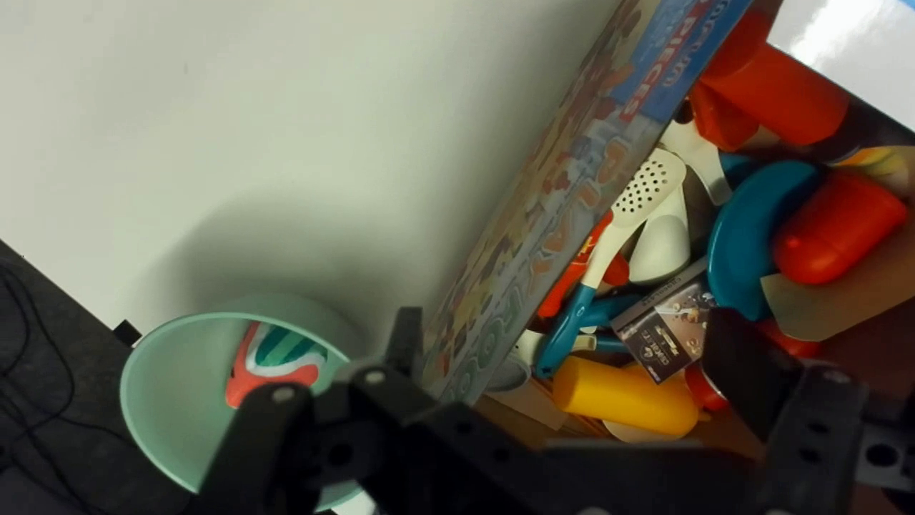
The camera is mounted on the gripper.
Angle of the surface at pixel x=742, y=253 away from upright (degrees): 65
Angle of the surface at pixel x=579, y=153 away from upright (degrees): 1
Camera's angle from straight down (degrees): 27
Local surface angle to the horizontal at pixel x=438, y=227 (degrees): 0
